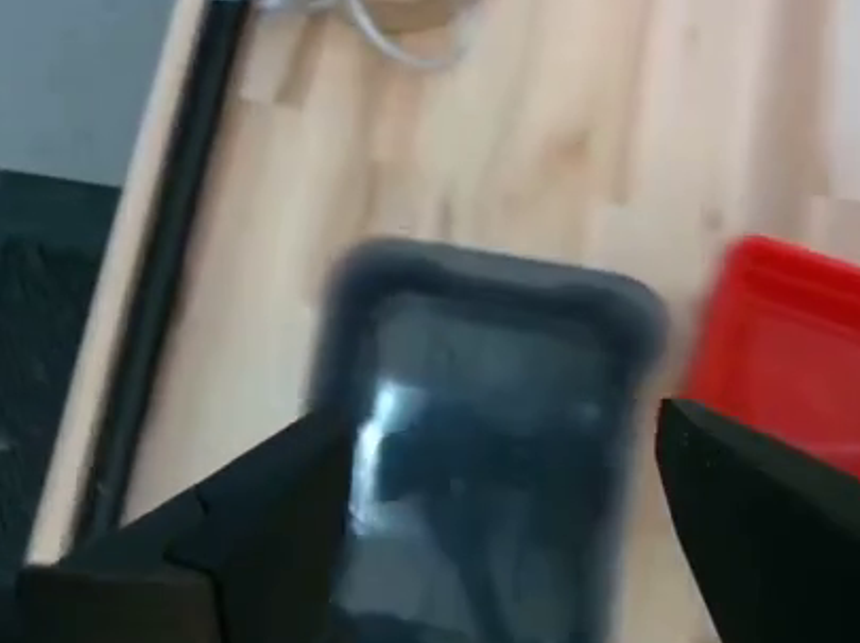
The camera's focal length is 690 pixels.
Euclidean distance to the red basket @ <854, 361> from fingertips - 34.9 centimeters
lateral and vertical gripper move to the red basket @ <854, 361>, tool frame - right 22.0 centimeters, then down 9.9 centimeters
